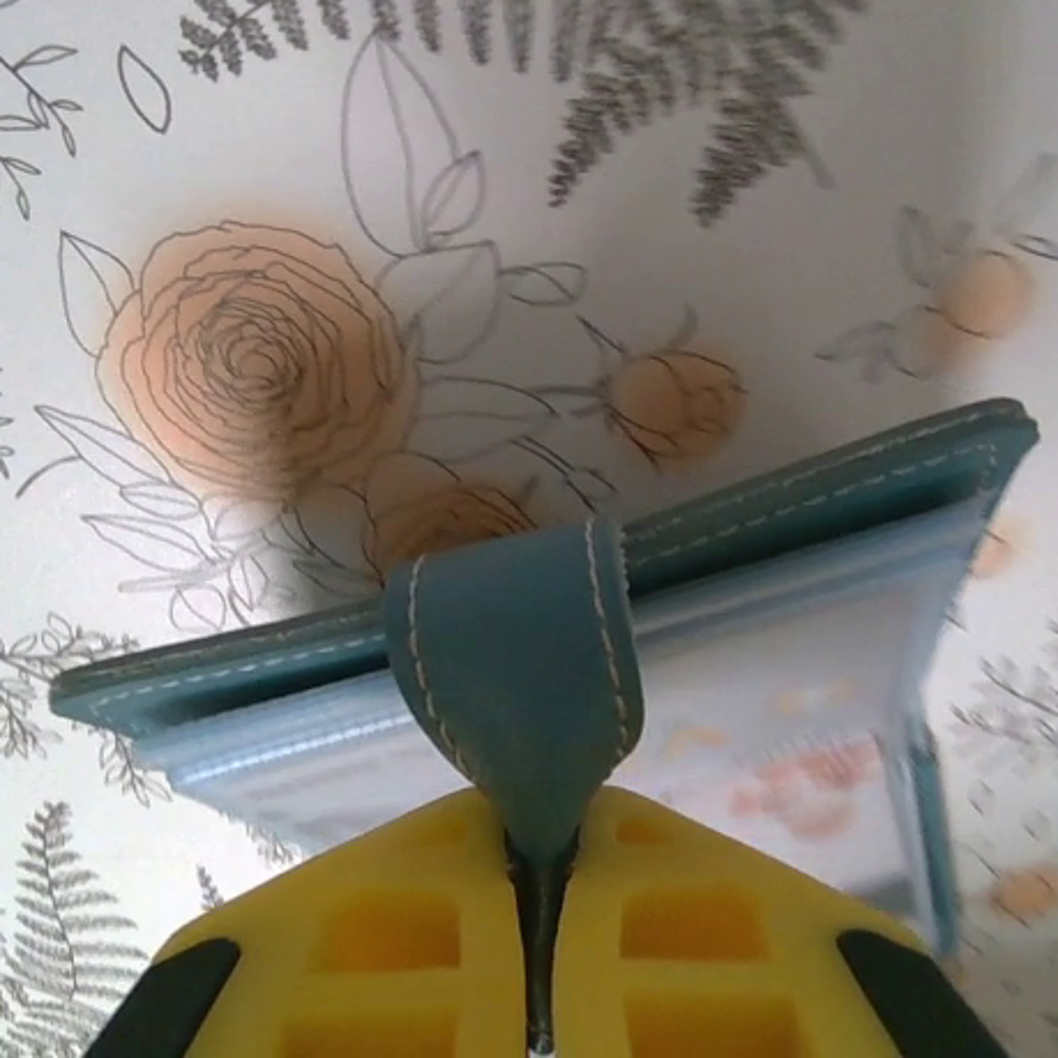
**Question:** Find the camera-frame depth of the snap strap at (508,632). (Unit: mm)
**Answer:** 85 mm

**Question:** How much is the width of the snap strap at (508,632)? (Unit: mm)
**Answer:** 21 mm

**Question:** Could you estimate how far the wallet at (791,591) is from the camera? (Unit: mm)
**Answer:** 96 mm

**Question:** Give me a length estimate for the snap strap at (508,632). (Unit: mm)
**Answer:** 30 mm

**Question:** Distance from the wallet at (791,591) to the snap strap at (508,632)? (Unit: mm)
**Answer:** 32 mm

